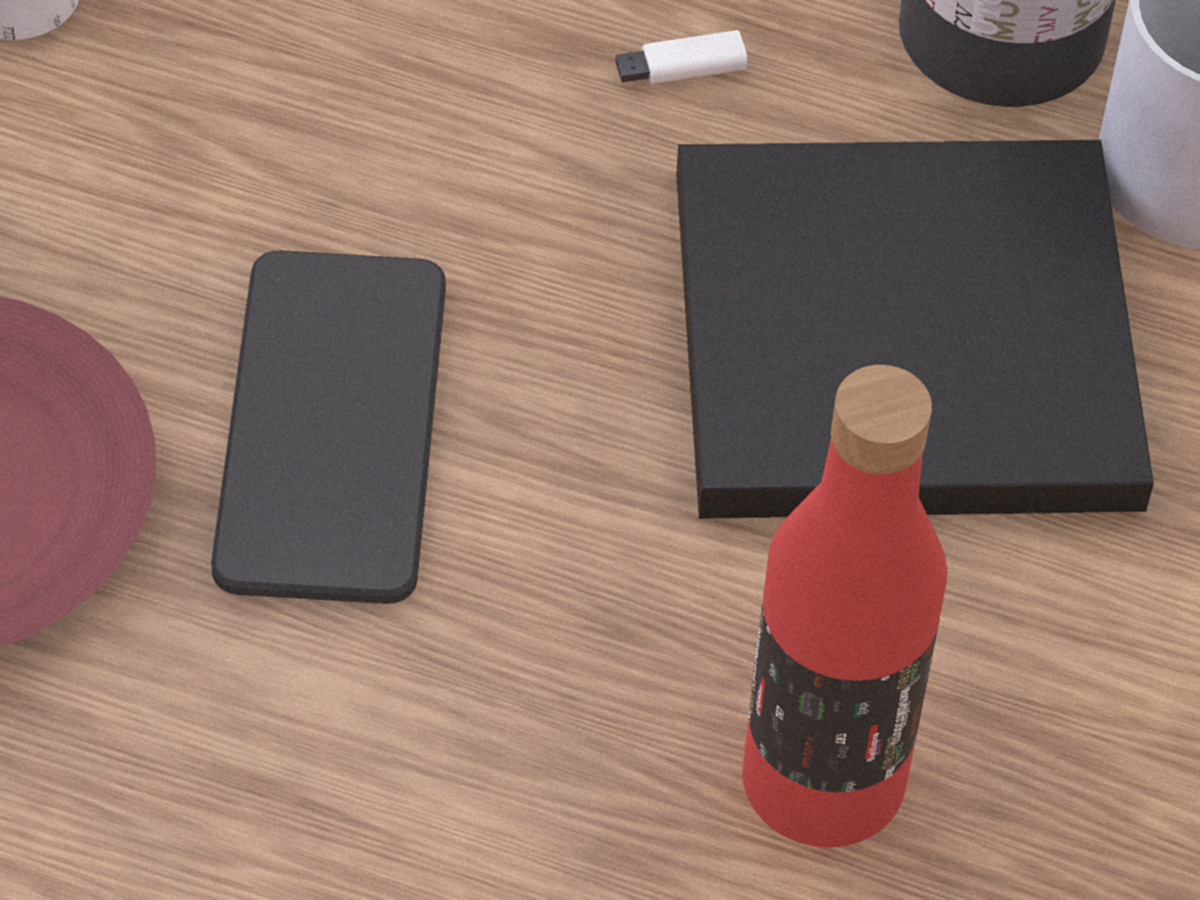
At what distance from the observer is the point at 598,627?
135.5 cm

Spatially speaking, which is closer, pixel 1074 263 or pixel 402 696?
pixel 402 696

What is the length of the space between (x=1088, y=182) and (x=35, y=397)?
426 millimetres

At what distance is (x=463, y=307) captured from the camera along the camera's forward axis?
1.44 metres

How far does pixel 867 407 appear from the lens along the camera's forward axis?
1131 mm

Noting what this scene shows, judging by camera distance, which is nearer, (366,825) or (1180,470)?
(366,825)

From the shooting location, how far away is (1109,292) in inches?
56.16

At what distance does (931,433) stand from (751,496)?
0.07 m

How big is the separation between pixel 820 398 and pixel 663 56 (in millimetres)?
190

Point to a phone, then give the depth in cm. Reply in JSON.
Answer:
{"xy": [330, 428], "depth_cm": 139.3}

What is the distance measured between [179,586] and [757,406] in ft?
0.75

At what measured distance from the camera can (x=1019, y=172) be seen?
1.46 m

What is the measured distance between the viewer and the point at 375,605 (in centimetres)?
135.7

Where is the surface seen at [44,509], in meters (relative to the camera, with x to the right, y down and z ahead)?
(-0.210, 0.022, 1.373)

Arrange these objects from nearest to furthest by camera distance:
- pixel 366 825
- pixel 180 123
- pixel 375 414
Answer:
pixel 366 825 < pixel 375 414 < pixel 180 123

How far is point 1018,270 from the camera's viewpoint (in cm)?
143.1

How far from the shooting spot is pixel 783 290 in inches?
56.00

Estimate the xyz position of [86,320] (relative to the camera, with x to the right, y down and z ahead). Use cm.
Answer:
(-20.2, -5.1, 143.0)

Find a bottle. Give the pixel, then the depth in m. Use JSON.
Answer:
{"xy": [848, 626], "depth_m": 1.187}
